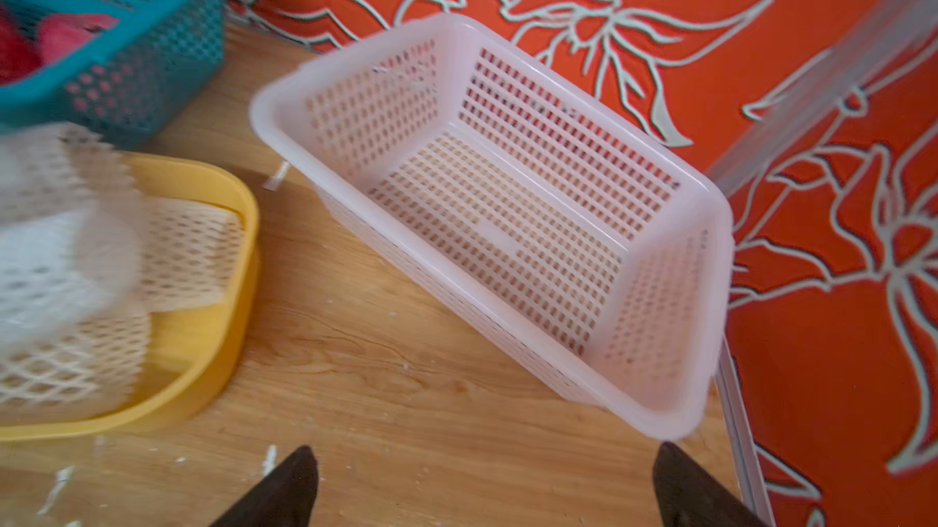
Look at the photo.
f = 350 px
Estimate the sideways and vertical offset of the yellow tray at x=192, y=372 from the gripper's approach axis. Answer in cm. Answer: 15 centimetres left, then 4 centimetres down
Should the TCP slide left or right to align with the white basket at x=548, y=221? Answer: right
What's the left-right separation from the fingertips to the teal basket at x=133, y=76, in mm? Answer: 264 millimetres left
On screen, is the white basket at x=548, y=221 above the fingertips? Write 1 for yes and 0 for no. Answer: 1
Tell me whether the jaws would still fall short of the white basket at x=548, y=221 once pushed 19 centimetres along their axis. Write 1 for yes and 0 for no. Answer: 1
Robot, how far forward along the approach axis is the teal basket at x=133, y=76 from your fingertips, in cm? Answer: about 22 centimetres
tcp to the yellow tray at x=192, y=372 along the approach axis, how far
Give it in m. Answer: about 0.07 metres
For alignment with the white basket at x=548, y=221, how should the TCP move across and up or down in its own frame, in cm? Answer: 7 centimetres right, then 5 centimetres down
